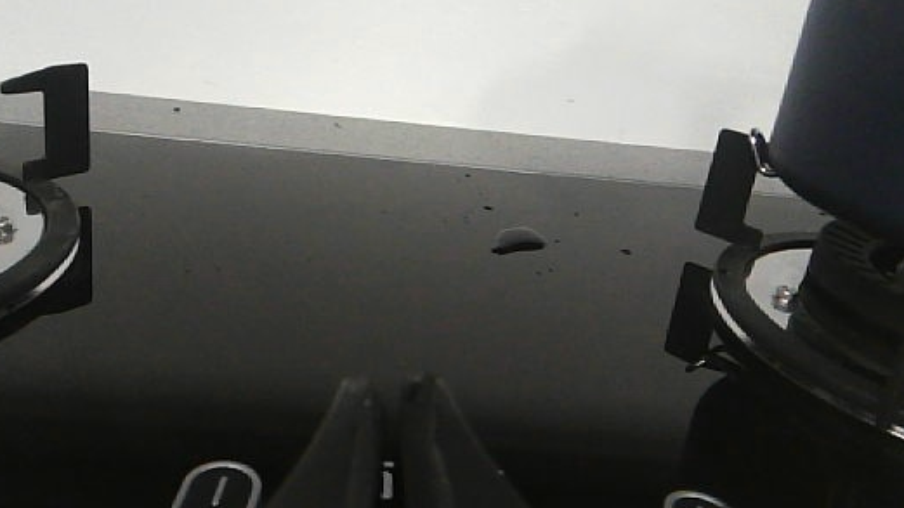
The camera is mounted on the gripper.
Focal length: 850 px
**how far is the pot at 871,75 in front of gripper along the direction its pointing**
17.4 cm

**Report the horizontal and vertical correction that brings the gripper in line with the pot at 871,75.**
15.6 cm right and 1.2 cm up

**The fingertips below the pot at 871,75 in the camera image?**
yes

